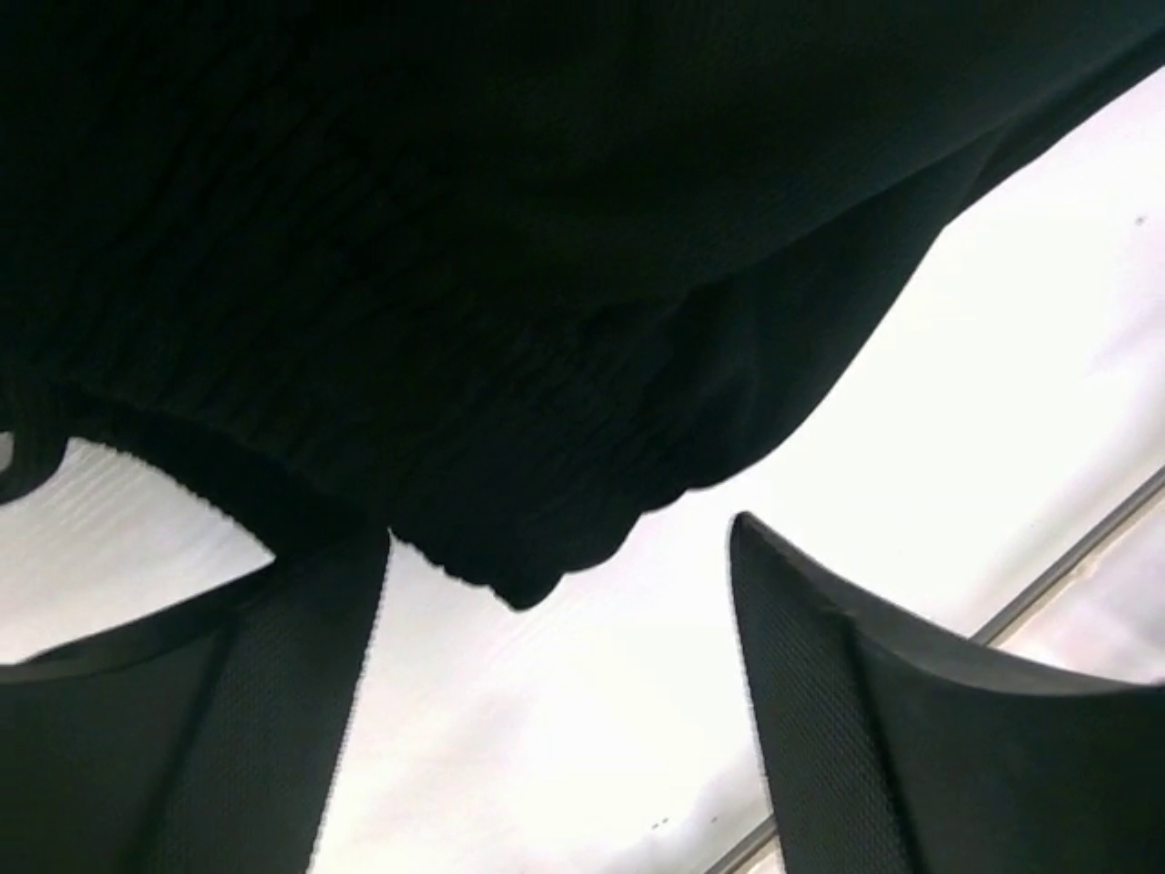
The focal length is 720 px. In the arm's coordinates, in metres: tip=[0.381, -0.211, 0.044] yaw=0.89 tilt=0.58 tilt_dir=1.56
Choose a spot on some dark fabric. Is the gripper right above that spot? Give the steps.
Dark fabric: at (512, 268)
Where the gripper would land: (553, 523)
Offset right in the picture ≈ -0.005 m
Offset up in the picture ≈ 0.054 m
Picture right, in the arm's axes = (cos(yaw), sin(yaw)) = (cos(0.89), sin(0.89)) = (0.629, 0.777)
Picture up, in the arm's axes = (-sin(yaw), cos(yaw)) = (-0.777, 0.629)
Move = offset right × picture right + offset up × picture up = -0.005 × (0.629, 0.777) + 0.054 × (-0.777, 0.629) = (-0.045, 0.030) m
Target = tip + move = (0.381, -0.211) + (-0.045, 0.030) = (0.336, -0.181) m
Distance to move = √((-0.045)² + 0.030²) = 0.054 m
Lined up (within 0.02 m)? 0.054 ≥ 0.02, so no
